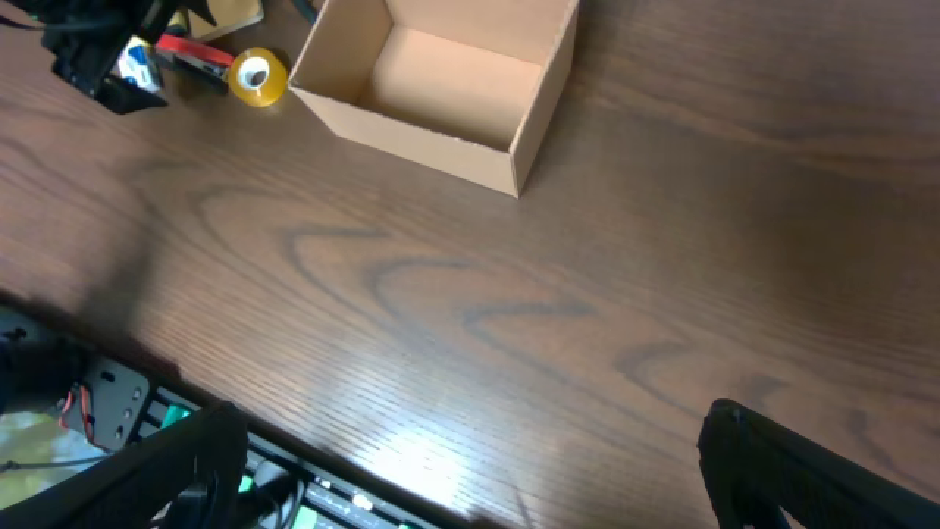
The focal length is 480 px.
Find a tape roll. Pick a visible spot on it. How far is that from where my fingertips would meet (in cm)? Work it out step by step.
Where the fingertips would meet: pixel (464, 437), depth: about 9.5 cm
Tape roll: pixel (256, 71), depth: about 48.2 cm
Ahead = object depth - fingertip depth = 48.2 - 9.5 = 38.7 cm
Right of the fingertips: about -21.3 cm
Down from the fingertips: about -22.9 cm
Distance = sqrt(ahead^2 + right^2 + down^2) = sqrt(38.7^2 + (-21.3)^2 + (-22.9)^2) = 49.8 cm
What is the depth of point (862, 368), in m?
0.37
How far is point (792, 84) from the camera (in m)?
0.41
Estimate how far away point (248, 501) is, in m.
0.36
